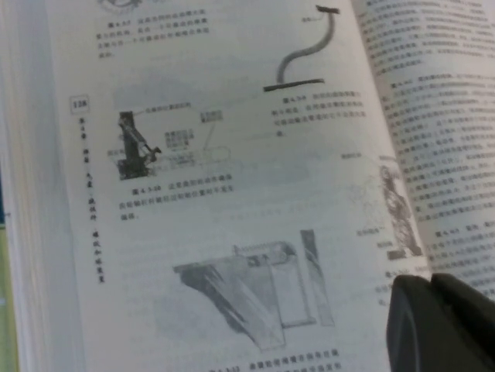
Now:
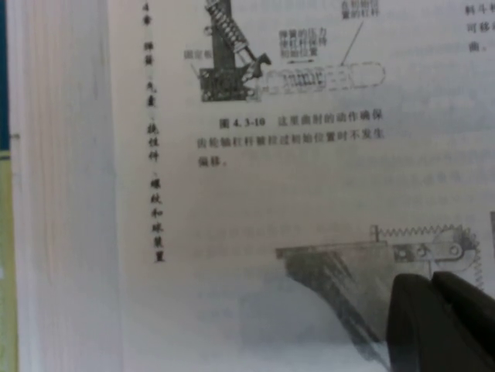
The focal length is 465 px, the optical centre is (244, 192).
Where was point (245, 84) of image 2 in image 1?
[146, 166]
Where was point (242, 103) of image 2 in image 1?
[145, 178]
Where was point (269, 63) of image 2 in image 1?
[160, 152]
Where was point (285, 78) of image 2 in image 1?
[171, 160]
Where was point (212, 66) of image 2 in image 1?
[125, 158]
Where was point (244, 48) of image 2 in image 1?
[144, 145]
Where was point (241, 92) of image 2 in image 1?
[144, 171]
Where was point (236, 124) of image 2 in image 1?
[142, 191]
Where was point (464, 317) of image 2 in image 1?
on the gripper
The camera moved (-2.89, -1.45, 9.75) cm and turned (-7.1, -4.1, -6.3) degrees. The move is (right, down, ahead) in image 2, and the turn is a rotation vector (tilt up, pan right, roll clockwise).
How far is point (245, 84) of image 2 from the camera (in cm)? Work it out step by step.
Same point in image 1: (146, 166)
Lens distortion: small
Without the rotation = (146, 166) rotated by (7.1, 4.1, 6.3) degrees = (186, 99)
Parallax in x = 186 - 245 = -59 px
Pixels from centre = 186 - 244 = -58 px
Depth = (focal length × move right - pixels from centre × move ahead) / parallax = (465 × (-2.89) - (-58) × 9.75) / (-59) = (-1343.85 - (-565.5)) / (-59) = -778.35 / (-59) = 13.2 cm
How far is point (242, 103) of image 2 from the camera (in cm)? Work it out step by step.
Same point in image 1: (145, 178)
Lens distortion: small
Without the rotation = (145, 178) rotated by (7.1, 4.1, 6.3) degrees = (184, 111)
Parallax in x = 184 - 242 = -58 px
Pixels from centre = 184 - 244 = -60 px
Depth = (focal length × move right - pixels from centre × move ahead) / parallax = (465 × (-2.89) - (-60) × 9.75) / (-58) = (-1343.85 - (-585)) / (-58) = -758.85 / (-58) = 13.1 cm
